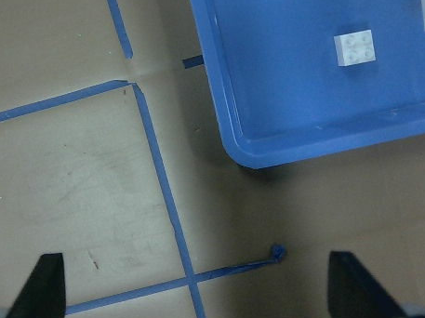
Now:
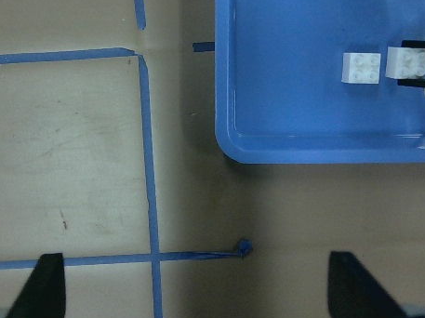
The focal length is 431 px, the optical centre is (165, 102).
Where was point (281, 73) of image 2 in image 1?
[276, 71]
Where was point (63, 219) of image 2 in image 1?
[93, 260]
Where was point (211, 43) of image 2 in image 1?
[200, 56]
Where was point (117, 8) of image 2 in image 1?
[101, 43]
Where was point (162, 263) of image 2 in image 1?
[199, 285]
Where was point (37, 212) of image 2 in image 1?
[67, 257]
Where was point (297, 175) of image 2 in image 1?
[315, 168]
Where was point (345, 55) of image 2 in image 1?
[335, 39]
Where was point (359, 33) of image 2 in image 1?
[345, 13]
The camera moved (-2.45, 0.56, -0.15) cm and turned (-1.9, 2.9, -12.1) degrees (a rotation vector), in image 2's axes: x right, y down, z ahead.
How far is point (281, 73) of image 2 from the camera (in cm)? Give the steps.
Same point in image 1: (276, 71)
Lens distortion: small
Corrected for the turn = (276, 71) rotated by (1.9, -2.9, 12.1) degrees = (259, 79)
Parallax in x = 259 - 281 = -22 px
Pixels from centre = 259 - 165 = 94 px
Depth = (focal length · move right - pixels from centre · move ahead) / parallax = (431 · (-2.45) - 94 · (-0.15)) / (-22) = (-1055.95 - (-14.1)) / (-22) = -1041.85 / (-22) = 47.4 cm
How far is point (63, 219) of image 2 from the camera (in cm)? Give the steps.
Same point in image 1: (93, 260)
Lens distortion: small
Corrected for the turn = (93, 260) rotated by (1.9, -2.9, 12.1) degrees = (41, 225)
Parallax in x = 41 - 63 = -22 px
Pixels from centre = 41 - 165 = -124 px
Depth = (focal length · move right - pixels from centre · move ahead) / parallax = (431 · (-2.45) - (-124) · (-0.15)) / (-22) = (-1055.95 - 18.6) / (-22) = -1074.55 / (-22) = 48.8 cm
